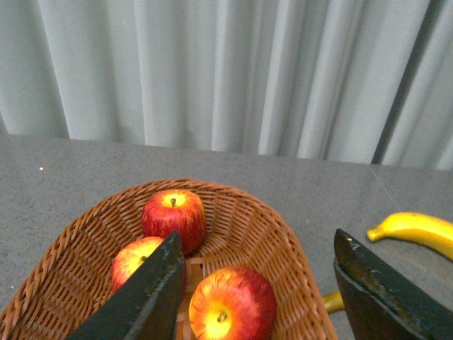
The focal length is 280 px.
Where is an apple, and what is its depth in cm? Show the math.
Position in the image: (233, 302)
Endpoints: (190, 303), (276, 303)
Size in the image = 276 - 190 = 86 px
True size ≈ 6.9 cm
Distance = focal length × true size / size in the image = 280 × 6.9 / 86 = 22.5 cm
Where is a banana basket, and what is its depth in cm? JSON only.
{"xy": [66, 287], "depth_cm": 25.4}
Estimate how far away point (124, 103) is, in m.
0.601
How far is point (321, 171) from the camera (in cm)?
56.5
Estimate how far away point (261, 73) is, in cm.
54.0
